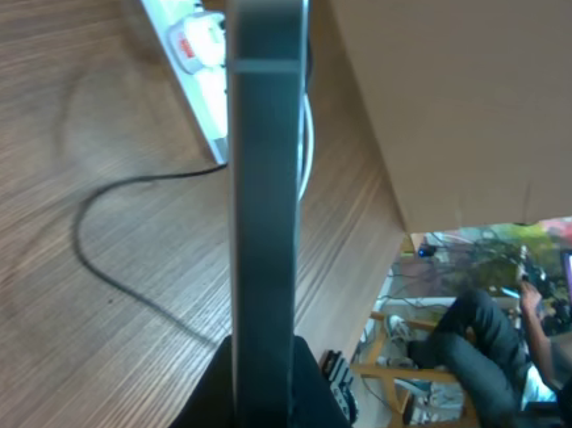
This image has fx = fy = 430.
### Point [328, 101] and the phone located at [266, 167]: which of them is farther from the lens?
point [328, 101]

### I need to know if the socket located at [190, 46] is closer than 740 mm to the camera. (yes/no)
yes

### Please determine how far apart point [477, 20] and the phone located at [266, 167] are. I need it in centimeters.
72.7 cm

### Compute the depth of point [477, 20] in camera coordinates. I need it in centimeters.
65.2 cm

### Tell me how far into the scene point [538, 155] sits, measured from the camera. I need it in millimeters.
723 mm

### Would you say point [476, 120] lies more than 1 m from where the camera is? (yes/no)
no

